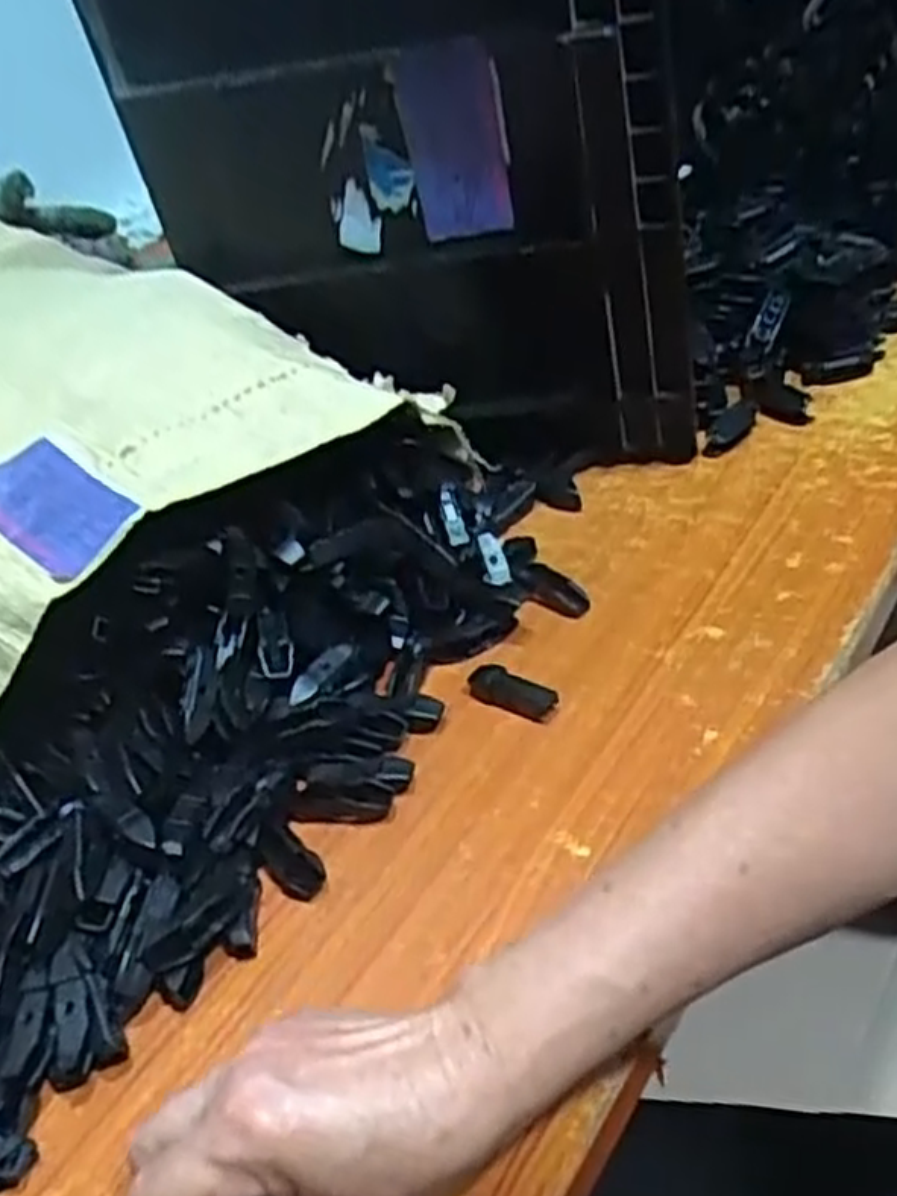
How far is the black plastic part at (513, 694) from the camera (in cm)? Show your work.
Edge pixels: (470, 674), (553, 714)
Physical size ≈ 4.9 cm
Apparent size = √((553 − 470)² + (714 − 674)²) = 92 px
Focal length ≈ 1080 px
Distance from the camera = focal length × physical size ÷ apparent size = 1080 × 4.9 ÷ 92 = 57.5 cm
